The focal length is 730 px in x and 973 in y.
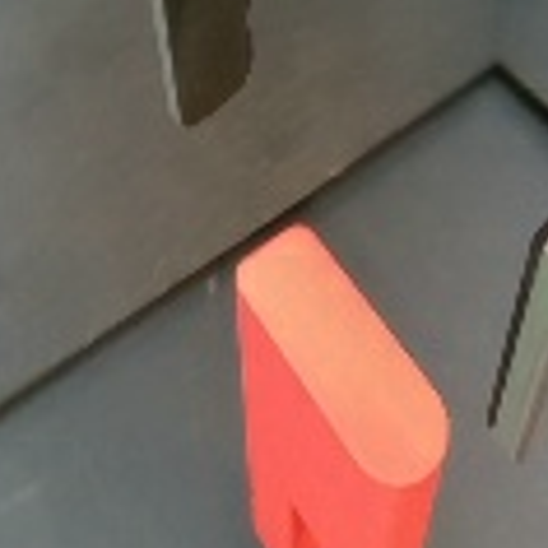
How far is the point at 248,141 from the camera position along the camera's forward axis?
0.317 m

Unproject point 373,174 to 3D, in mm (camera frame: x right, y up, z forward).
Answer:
(48, 35, 347)

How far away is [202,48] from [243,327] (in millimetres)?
56

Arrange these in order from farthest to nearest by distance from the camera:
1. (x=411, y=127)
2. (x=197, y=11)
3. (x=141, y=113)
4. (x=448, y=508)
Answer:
(x=411, y=127), (x=141, y=113), (x=448, y=508), (x=197, y=11)

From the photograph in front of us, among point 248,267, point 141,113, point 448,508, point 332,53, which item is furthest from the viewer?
point 332,53

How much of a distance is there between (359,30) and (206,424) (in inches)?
6.11

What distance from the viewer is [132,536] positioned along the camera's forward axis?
25.7 cm

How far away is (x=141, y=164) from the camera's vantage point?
29.8 centimetres

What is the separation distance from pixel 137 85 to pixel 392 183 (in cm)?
12.1

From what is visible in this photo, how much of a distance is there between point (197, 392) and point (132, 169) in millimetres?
72

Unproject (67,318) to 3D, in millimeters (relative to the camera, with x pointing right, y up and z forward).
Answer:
(-80, -13, 287)

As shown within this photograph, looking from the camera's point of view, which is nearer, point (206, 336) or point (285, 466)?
point (285, 466)

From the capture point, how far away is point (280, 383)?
18.0cm

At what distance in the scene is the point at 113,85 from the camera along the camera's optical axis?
0.293 meters

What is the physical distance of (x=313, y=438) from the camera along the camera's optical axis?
0.174 m

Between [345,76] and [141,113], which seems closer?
[141,113]

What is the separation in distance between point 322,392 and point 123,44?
17.1cm

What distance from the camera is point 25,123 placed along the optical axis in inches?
11.03

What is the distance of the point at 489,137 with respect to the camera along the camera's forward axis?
35.9cm

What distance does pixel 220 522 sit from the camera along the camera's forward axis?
25.8cm

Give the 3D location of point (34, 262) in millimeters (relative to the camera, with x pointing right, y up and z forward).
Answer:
(-90, 3, 282)

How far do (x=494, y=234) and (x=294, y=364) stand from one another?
18.6cm

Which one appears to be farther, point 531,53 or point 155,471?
point 531,53
